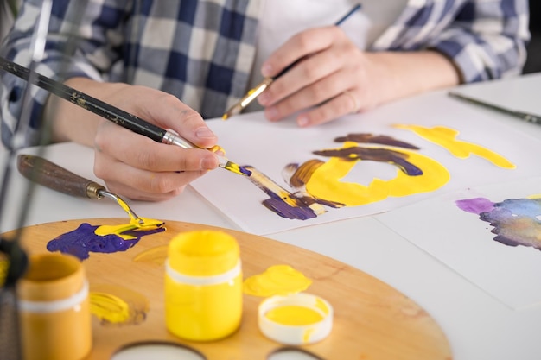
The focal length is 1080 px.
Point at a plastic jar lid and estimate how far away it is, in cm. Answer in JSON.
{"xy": [295, 318], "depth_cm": 59.1}
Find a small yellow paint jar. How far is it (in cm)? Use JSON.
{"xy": [203, 286], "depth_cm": 56.1}
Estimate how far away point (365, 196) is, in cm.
73.5
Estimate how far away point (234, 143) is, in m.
0.809
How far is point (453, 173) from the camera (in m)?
0.776
